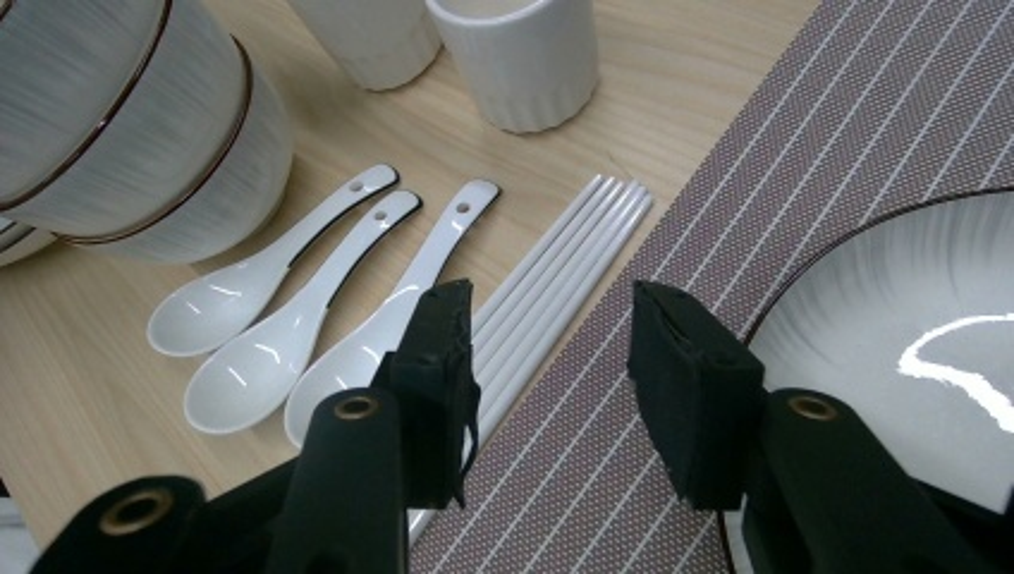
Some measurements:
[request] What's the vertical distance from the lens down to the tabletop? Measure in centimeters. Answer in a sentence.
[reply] The camera is 19.9 cm above the tabletop.
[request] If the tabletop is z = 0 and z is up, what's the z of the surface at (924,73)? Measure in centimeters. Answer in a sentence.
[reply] The surface at (924,73) is 0.0 cm above the tabletop.
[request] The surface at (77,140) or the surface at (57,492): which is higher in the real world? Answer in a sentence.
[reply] Of the surface at (77,140) and the surface at (57,492), the surface at (77,140) is higher.
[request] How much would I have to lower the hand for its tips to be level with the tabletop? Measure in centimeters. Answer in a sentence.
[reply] The fingertips are 9.4 cm off the tabletop.
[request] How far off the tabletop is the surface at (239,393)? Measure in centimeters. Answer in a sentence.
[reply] The surface at (239,393) is 1.6 cm above the tabletop.
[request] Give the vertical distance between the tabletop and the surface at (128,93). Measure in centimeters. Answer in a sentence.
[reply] Measured up from the tabletop, the surface at (128,93) is at 10.0 cm.
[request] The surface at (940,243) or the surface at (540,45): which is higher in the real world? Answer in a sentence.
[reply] The one that's higher is the surface at (540,45).
